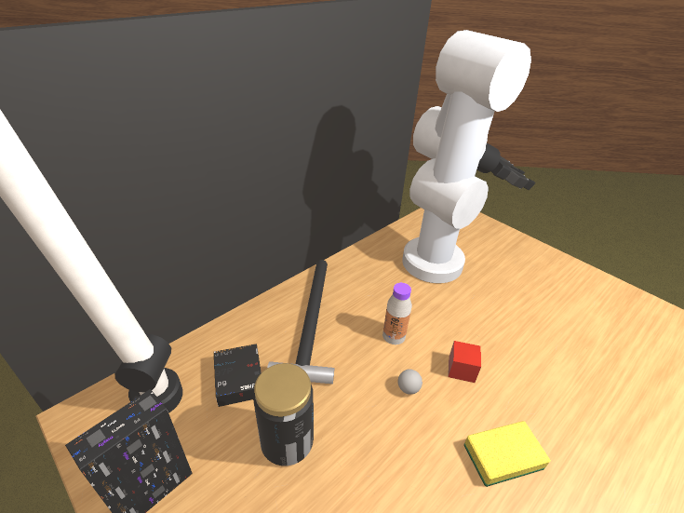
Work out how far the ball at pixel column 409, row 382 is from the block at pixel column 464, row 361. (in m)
0.102

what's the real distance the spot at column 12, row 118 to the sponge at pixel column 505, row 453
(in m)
0.826

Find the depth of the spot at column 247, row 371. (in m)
0.677

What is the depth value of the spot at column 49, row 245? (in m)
0.453

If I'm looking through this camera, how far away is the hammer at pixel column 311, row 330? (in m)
0.760

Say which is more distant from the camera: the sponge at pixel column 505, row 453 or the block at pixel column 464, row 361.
block

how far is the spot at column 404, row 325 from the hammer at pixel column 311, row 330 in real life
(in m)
0.168

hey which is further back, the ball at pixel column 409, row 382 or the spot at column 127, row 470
ball at pixel column 409, row 382

